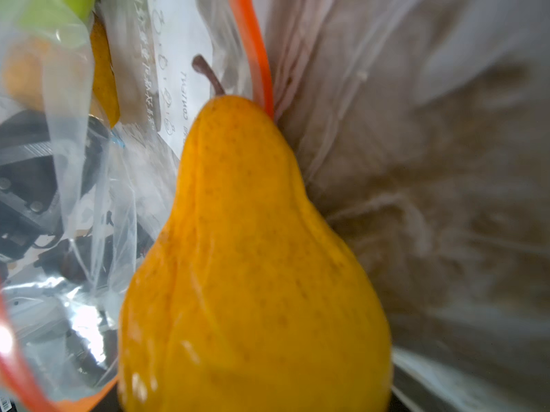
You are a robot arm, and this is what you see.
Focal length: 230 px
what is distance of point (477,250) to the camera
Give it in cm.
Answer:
I'd say 5.3 cm.
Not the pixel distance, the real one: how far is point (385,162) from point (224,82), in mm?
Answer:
I'd say 64 mm.
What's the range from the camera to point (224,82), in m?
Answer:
The camera is 0.087 m from point (224,82).
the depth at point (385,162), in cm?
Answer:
About 5.8 cm.
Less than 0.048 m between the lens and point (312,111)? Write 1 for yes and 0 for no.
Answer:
0
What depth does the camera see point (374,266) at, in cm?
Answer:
Maybe 7.3 cm.
